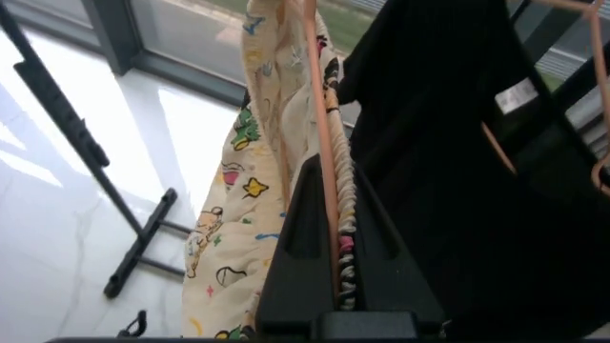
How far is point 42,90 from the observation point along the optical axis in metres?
0.533

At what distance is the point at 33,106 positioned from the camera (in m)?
1.407

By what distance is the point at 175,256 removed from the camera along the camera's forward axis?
1.185 m

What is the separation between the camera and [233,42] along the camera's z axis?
1.481m

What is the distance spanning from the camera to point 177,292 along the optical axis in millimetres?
1114

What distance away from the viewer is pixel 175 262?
3.850 ft

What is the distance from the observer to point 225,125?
157.3cm

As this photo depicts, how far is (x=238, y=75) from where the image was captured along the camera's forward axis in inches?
64.11
